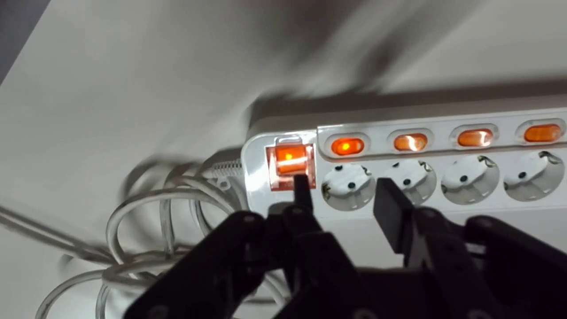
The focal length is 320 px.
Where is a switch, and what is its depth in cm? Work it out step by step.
Position in the image: (348, 146)
Endpoints: (331, 146), (364, 146)
Span in pixels = 364 − 331 = 33 px
True span ≈ 2.3 cm
Depth = focal length × true span / span in pixels = 320 × 2.3 / 33 = 22.3 cm
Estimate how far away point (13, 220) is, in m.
0.308
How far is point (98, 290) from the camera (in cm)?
34.0
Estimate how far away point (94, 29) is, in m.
0.234
